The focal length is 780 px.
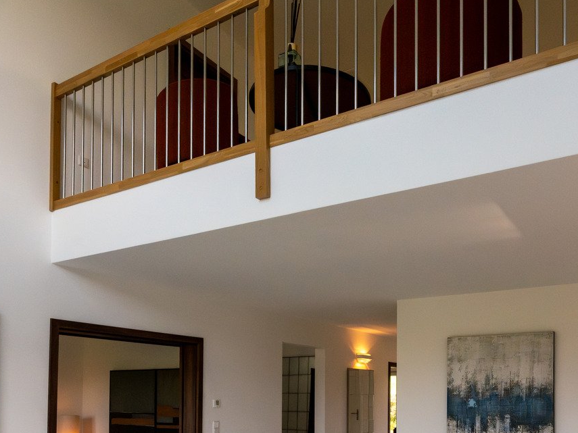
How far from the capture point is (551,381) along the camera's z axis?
6.95m

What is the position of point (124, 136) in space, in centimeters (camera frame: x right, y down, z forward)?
(-143, -70, 677)

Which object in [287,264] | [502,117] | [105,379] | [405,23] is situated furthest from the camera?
[105,379]

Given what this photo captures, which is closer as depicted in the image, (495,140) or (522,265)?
(495,140)

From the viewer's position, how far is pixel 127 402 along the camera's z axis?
11.2m

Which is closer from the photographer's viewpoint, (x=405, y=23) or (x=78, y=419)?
(x=405, y=23)

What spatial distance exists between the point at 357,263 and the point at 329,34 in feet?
13.5

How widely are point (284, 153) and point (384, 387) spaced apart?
27.7 ft

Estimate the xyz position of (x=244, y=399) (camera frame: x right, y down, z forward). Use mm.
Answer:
(-463, 1909, 8200)

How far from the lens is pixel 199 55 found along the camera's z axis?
7705 mm

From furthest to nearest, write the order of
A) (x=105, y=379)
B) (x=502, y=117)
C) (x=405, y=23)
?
(x=105, y=379) > (x=405, y=23) > (x=502, y=117)

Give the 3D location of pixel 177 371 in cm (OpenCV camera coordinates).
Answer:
(-152, 211, 1071)

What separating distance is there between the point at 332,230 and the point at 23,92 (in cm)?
280

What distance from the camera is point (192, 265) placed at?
5983 mm

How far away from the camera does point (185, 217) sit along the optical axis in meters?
4.90

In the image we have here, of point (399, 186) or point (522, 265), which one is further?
point (522, 265)

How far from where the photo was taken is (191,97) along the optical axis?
544 cm

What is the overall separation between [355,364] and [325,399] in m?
1.03

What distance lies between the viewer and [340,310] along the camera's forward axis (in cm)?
869

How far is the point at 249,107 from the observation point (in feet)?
27.5

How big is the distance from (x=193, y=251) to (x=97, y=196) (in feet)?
2.76

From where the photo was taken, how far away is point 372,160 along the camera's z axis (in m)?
3.86

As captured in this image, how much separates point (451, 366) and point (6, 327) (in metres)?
4.14
